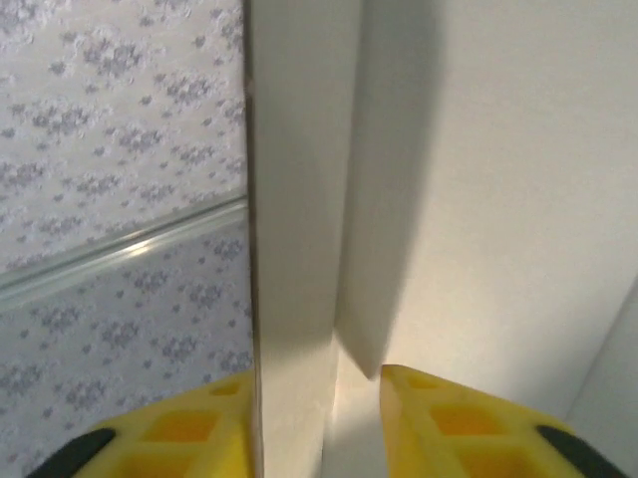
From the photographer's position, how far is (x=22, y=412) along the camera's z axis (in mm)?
501

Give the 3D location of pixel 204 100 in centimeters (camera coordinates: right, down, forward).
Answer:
(-13.7, -16.5, 45.9)

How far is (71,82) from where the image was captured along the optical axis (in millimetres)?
358

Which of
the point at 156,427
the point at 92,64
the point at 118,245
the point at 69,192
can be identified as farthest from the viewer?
the point at 118,245

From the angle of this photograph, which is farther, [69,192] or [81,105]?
[69,192]

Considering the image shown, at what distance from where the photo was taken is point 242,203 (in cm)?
67.0

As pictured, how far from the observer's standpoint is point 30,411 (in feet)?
1.649

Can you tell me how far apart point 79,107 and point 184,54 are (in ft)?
0.384

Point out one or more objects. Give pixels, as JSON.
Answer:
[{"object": "paper box", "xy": [300, 199]}]

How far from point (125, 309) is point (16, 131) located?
294mm

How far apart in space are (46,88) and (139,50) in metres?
0.090

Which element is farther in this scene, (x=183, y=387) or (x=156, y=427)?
(x=183, y=387)

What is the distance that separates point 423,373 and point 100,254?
2.018 ft

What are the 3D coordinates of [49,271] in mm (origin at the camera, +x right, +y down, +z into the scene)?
(-394, 46, 561)

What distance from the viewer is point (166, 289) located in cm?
60.3

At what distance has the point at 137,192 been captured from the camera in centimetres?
53.9

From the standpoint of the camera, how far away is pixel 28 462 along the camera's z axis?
18.88 inches

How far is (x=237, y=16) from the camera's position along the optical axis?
1.268 ft
